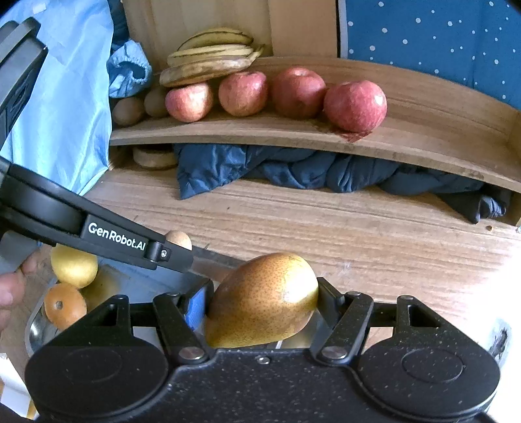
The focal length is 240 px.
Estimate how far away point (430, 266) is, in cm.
19.5
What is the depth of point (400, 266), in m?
0.20
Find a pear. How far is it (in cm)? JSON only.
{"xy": [264, 301], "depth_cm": 10.9}
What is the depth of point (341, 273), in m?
0.21
